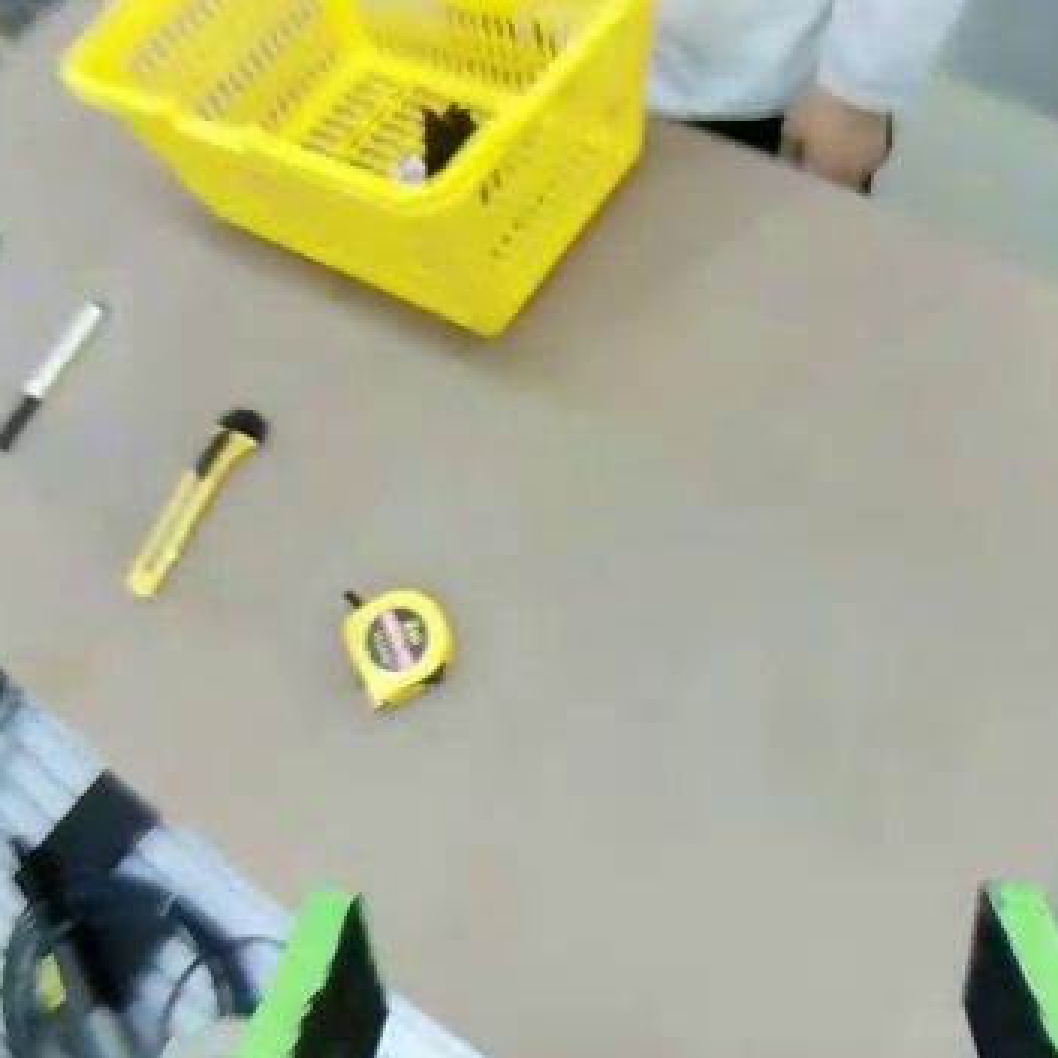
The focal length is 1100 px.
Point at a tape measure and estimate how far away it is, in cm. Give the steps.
Pixel: (396, 649)
Endpoints: (382, 591), (417, 694)
Size in pixels = √((417 − 382)² + (694 − 591)²) = 109 px
Real size ≈ 6.4 cm
Distance from the camera = focal length × real size ÷ size in pixels = 1100 × 6.4 ÷ 109 = 64.6 cm
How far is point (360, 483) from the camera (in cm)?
68.2
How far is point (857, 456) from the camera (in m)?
0.658
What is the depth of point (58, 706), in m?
0.648
